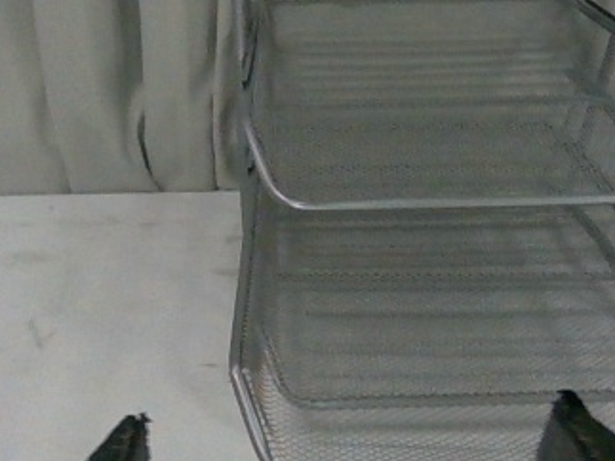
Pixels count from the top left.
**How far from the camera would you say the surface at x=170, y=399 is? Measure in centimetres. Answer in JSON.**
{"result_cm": 49.5}

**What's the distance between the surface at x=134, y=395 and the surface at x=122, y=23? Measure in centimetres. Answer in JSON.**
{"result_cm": 33.1}

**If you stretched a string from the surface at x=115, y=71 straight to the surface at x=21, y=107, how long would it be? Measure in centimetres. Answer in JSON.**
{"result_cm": 10.1}

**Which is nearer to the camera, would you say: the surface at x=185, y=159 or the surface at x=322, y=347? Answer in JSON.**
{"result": "surface at x=322, y=347"}

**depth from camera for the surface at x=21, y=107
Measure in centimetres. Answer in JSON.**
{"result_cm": 69.2}

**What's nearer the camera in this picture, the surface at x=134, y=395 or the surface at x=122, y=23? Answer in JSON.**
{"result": "surface at x=134, y=395"}

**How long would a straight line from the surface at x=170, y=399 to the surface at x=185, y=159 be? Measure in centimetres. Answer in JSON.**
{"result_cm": 29.1}

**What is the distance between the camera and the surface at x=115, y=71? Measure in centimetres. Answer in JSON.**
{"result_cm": 67.0}

